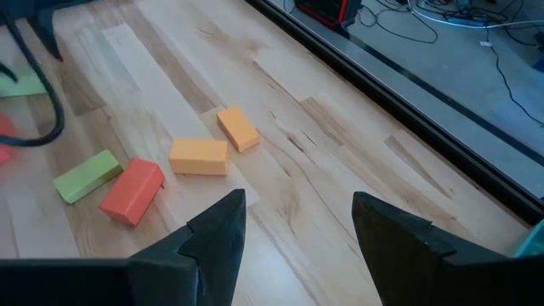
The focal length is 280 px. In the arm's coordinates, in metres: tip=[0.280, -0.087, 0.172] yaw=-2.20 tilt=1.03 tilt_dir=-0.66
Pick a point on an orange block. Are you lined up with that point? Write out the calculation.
Orange block: at (125, 204)
Where the gripper would land if lowered vertically: (280, 297)
Offset right in the picture ≈ -0.148 m
Offset up in the picture ≈ 0.072 m
Picture right, in the arm's axes = (cos(yaw), sin(yaw)) = (cos(-2.20), sin(-2.20)) = (-0.589, -0.808)
Picture up, in the arm's axes = (-sin(yaw), cos(yaw)) = (0.808, -0.589)
Move = offset right · picture right + offset up · picture up = -0.148 · (-0.589, -0.808) + 0.072 · (0.808, -0.589) = (0.145, 0.077) m
Goal = tip + move = (0.280, -0.087) + (0.145, 0.077) = (0.425, -0.010) m
Length of the move = √(0.145² + 0.077²) = 0.164 m
Lined up (within 0.02 m)? 0.164 ≥ 0.02, so no
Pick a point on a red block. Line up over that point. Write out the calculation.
Red block: at (6, 127)
Where the gripper would land if lowered vertically: (280, 297)
Offset right in the picture ≈ -0.335 m
Offset up in the picture ≈ 0.182 m
Picture right, in the arm's axes = (cos(yaw), sin(yaw)) = (cos(-2.20), sin(-2.20)) = (-0.589, -0.808)
Picture up, in the arm's axes = (-sin(yaw), cos(yaw)) = (0.808, -0.589)
Move = offset right · picture right + offset up · picture up = -0.335 · (-0.589, -0.808) + 0.182 · (0.808, -0.589) = (0.344, 0.163) m
Goal = tip + move = (0.280, -0.087) + (0.344, 0.163) = (0.624, 0.076) m
Length of the move = √(0.344² + 0.163²) = 0.381 m
Lined up already (within 0.02 m)? 0.381 ≥ 0.02, so no
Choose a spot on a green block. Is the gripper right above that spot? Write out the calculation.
Green block: at (99, 169)
Where the gripper would land if lowered vertically: (280, 297)
Offset right in the picture ≈ -0.197 m
Offset up in the picture ≈ 0.119 m
Picture right, in the arm's axes = (cos(yaw), sin(yaw)) = (cos(-2.20), sin(-2.20)) = (-0.589, -0.808)
Picture up, in the arm's axes = (-sin(yaw), cos(yaw)) = (0.808, -0.589)
Move = offset right · picture right + offset up · picture up = -0.197 · (-0.589, -0.808) + 0.119 · (0.808, -0.589) = (0.212, 0.089) m
Goal = tip + move = (0.280, -0.087) + (0.212, 0.089) = (0.492, 0.002) m
Length of the move = √(0.212² + 0.089²) = 0.230 m
Lined up (within 0.02 m)? 0.230 ≥ 0.02, so no
